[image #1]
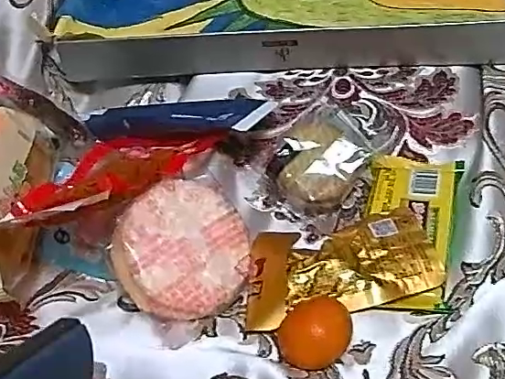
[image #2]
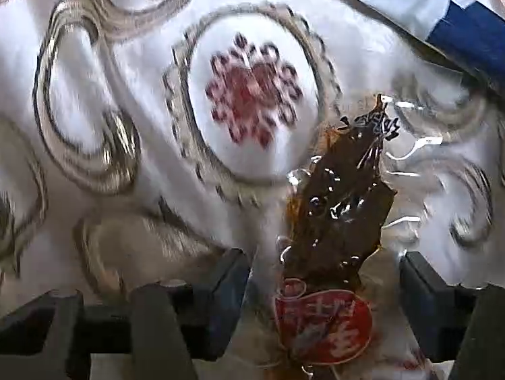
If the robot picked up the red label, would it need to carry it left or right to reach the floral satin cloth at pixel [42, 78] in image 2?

left

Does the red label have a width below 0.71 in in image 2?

no

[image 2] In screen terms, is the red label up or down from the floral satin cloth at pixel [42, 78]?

down

